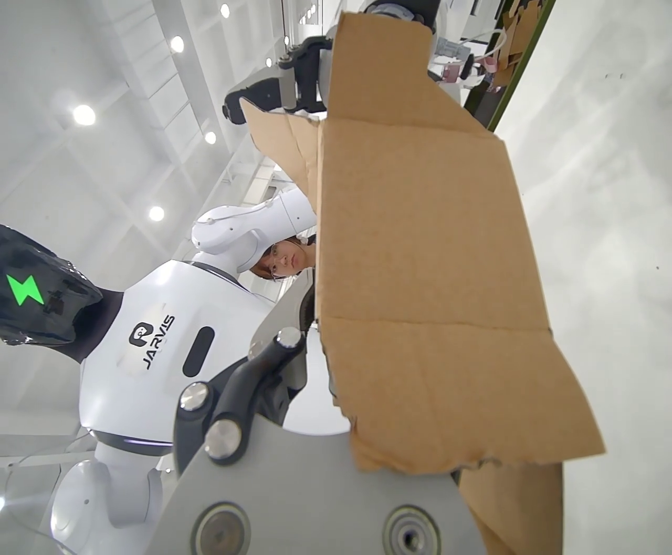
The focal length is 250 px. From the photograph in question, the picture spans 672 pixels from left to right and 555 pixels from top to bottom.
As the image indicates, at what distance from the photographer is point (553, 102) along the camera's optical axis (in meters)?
0.304

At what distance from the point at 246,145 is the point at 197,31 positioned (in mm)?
2214

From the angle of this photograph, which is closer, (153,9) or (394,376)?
(394,376)

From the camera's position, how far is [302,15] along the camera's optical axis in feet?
18.027

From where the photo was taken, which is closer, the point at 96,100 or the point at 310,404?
the point at 310,404

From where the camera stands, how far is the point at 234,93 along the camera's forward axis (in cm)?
14.9

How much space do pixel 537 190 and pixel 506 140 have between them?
0.481 feet

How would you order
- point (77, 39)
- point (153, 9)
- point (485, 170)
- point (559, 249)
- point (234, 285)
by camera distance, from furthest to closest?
point (153, 9) → point (77, 39) → point (234, 285) → point (559, 249) → point (485, 170)

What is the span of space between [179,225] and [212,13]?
3713 millimetres

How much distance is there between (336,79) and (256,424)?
10.9 cm

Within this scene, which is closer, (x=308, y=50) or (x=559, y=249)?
(x=308, y=50)

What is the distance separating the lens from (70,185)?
325.6cm

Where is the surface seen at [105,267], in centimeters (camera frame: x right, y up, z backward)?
(-328.9, -0.6, -365.2)

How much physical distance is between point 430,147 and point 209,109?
19.200 feet

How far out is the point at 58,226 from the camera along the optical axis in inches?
126.07

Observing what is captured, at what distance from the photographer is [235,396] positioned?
2.52 inches

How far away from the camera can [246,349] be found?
383 mm

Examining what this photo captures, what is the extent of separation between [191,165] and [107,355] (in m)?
5.347

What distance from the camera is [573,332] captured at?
0.249 metres

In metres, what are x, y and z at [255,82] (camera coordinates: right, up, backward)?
(-0.043, 0.116, -0.152)

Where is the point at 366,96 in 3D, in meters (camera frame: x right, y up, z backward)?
(0.015, 0.059, -0.084)

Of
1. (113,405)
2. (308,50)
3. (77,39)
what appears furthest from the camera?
(77,39)

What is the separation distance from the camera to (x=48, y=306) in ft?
1.193
